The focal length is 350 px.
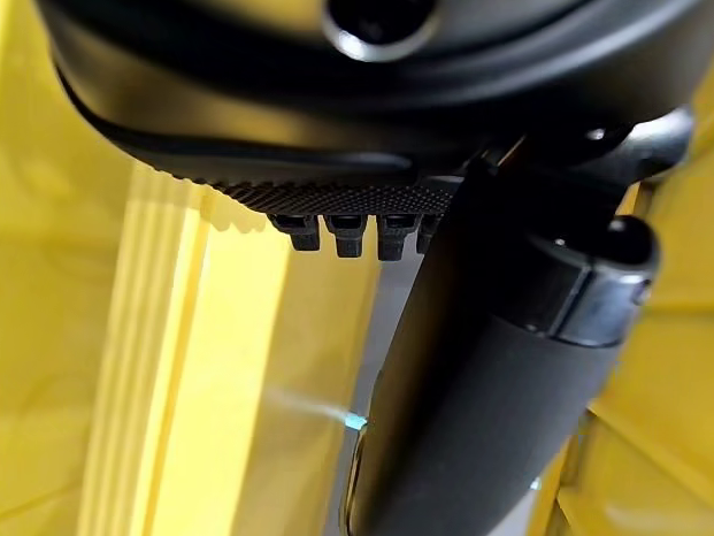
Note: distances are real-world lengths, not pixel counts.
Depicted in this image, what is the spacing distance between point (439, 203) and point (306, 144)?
4.2cm

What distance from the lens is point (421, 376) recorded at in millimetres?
69

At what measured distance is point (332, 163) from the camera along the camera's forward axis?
0.221 feet

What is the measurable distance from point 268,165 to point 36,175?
0.721 ft

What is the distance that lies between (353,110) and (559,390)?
0.191ft

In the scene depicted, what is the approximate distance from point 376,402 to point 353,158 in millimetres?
57

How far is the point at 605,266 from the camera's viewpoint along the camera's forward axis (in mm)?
50

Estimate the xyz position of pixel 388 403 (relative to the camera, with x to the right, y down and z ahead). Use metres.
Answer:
(0.007, 0.031, 0.078)

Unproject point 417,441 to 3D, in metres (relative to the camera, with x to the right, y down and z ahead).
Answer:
(0.013, 0.038, 0.073)

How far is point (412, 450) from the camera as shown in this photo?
0.245 ft

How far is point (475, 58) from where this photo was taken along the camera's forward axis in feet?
0.15

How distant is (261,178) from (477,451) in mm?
74

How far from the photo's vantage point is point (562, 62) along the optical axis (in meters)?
0.04

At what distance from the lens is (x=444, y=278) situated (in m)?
0.06

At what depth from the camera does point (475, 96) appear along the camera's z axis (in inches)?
1.97

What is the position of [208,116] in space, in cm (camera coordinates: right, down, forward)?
(-2.5, -2.5, 6.1)

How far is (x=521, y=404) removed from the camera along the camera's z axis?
0.203ft

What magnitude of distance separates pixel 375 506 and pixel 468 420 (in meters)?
0.04
